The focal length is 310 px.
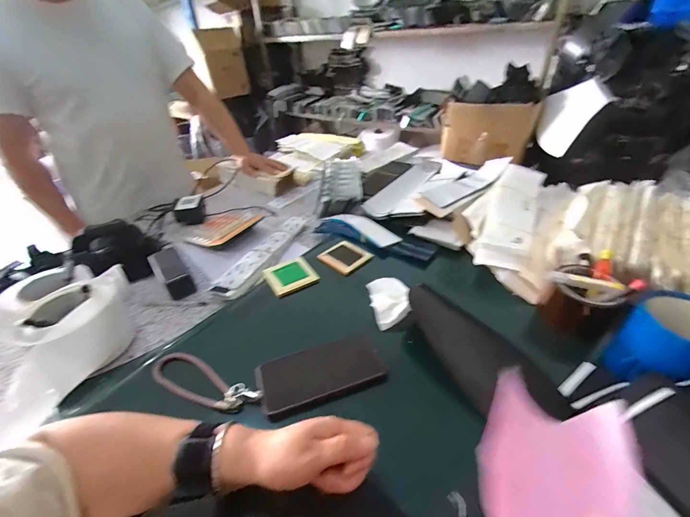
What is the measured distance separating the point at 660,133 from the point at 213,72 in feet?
7.580

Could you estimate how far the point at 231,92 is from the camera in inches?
88.30

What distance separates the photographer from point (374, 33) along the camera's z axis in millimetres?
1758

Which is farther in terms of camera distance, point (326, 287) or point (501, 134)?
point (501, 134)

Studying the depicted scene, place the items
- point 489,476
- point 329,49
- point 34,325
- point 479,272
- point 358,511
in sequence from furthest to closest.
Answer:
point 329,49 → point 479,272 → point 34,325 → point 358,511 → point 489,476

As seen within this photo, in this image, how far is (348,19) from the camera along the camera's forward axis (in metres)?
1.980

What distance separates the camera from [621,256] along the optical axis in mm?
486

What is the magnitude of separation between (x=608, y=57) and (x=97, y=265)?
63.69 inches

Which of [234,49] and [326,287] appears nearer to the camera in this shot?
[326,287]

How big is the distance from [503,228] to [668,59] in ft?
3.177

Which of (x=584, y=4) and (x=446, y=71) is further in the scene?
(x=446, y=71)

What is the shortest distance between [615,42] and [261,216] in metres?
1.285

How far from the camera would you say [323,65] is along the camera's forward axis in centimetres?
218.6

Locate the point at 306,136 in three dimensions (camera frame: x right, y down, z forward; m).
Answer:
(-0.150, -0.466, 1.201)

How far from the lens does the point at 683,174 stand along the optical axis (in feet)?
3.389

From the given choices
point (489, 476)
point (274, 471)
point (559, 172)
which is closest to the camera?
point (489, 476)

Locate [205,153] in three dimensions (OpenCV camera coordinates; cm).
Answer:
(-105.6, -78.8, 236.6)

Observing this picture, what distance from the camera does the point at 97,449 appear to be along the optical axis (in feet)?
0.989

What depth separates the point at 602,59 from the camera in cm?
107.7

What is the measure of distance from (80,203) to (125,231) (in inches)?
14.98

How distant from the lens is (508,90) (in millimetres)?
1273

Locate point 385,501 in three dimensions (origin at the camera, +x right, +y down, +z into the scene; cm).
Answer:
(4.3, 26.3, 34.0)

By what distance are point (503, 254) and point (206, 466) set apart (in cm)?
52.0
